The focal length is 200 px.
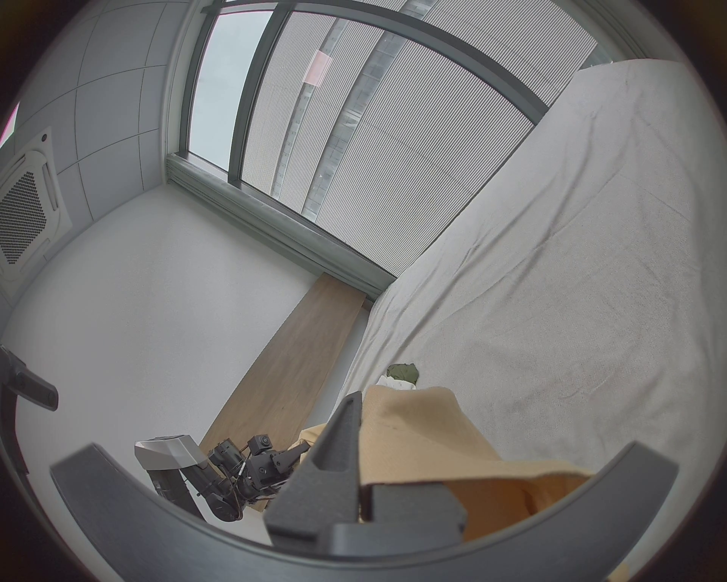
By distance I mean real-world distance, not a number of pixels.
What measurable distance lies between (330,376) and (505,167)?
1.41m

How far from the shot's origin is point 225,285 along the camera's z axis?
1.15 meters

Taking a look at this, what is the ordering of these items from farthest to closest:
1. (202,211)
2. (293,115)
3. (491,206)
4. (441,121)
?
1. (202,211)
2. (293,115)
3. (441,121)
4. (491,206)

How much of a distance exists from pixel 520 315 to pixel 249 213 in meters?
1.67

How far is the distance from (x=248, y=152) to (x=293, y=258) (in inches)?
37.38

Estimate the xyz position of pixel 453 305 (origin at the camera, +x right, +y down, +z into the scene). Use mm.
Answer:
(266, 41, 545)

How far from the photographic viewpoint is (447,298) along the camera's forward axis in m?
0.60

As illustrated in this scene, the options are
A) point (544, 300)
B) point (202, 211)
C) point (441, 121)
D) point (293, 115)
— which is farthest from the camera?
point (202, 211)

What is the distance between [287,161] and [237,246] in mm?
750

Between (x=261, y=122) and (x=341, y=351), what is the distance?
1.70m

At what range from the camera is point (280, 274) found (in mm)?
1423

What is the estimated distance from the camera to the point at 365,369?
0.88m

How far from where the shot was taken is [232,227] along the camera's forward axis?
1454 millimetres

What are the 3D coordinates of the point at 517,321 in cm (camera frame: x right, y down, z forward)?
(29.1, 5.5, 30.8)

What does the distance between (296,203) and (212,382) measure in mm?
1316

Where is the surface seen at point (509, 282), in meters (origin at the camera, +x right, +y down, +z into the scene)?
(0.328, -0.020, 0.377)

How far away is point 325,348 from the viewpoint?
3.782ft

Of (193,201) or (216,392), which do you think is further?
(193,201)

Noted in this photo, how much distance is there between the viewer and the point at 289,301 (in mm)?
1328

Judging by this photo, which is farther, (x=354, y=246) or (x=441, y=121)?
(x=354, y=246)

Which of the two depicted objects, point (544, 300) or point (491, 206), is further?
point (491, 206)

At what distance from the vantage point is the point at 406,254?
1329mm

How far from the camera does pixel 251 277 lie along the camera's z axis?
1286 millimetres
